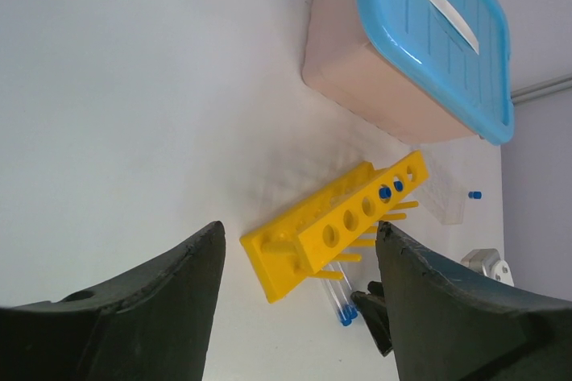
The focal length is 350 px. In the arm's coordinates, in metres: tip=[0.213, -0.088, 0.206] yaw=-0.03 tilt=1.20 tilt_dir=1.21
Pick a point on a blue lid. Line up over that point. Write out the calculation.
Blue lid: pixel (438, 35)
Spot straight below the gripper: (152, 245)
Error right in the picture: about 0.246 m
Error up in the picture: about 0.236 m
Picture right, in the arm's axes = (cos(yaw), sin(yaw)) = (cos(-0.03), sin(-0.03)) = (1.000, -0.030)
Picture up, in the arm's axes = (-sin(yaw), cos(yaw)) = (0.030, 1.000)
Move = error right * picture right + error up * picture up = 0.246 * (1.000, -0.030) + 0.236 * (0.030, 1.000) = (0.253, 0.229) m
Target = tip + move = (0.213, -0.088) + (0.253, 0.229) = (0.466, 0.141) m
Distance to move = sqrt(0.253^2 + 0.229^2) = 0.341 m
Lined up before moving (within 0.02 m)? 0.341 >= 0.02, so no
